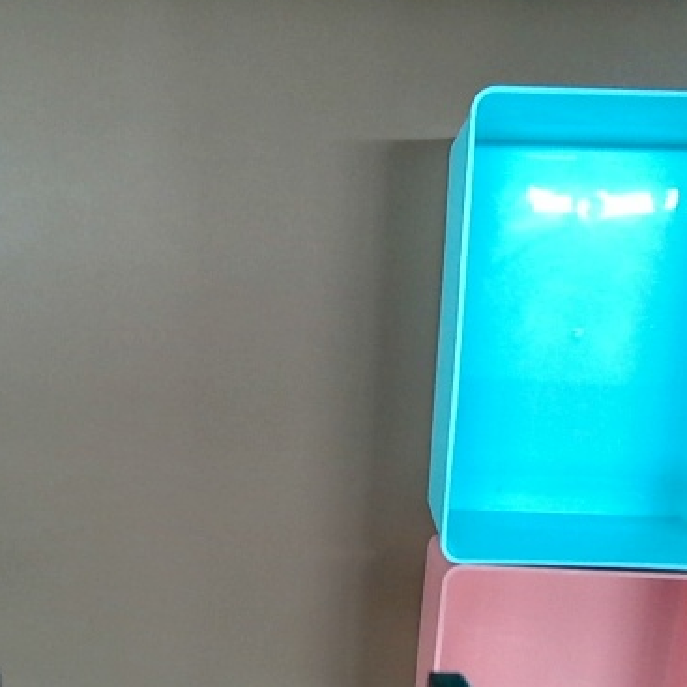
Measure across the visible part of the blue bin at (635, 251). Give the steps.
Physical span ≈ 32.2 cm
Edges: (621, 565), (651, 92)
Span in the image = sqrt((651 - 621)^2 + (565 - 92)^2) = 474 px
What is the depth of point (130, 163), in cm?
57.0
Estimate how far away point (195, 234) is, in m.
0.578
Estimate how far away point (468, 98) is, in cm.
55.7
